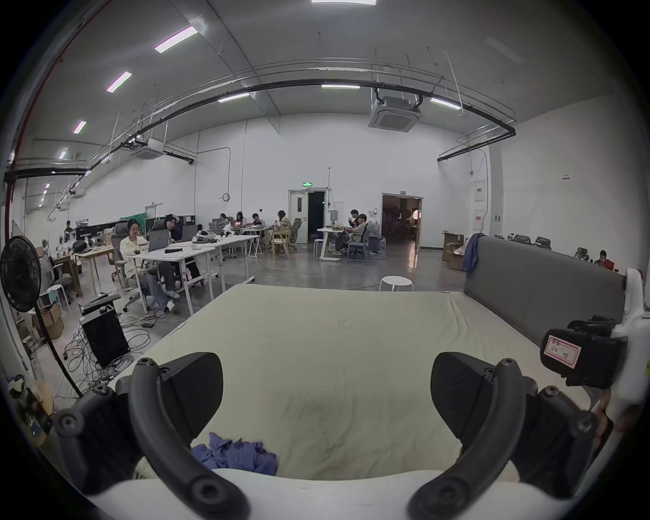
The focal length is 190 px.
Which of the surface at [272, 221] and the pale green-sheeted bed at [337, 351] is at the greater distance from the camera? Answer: That's the surface at [272, 221].
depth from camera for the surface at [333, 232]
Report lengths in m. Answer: 4.621 m, roughly.
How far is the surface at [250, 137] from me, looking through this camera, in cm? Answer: Approximately 644.0 cm.
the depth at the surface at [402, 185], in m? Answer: I'd say 6.637 m.
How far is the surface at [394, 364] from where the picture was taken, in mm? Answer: The surface at [394, 364] sits about 681 mm away.
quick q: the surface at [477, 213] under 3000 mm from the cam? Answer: No
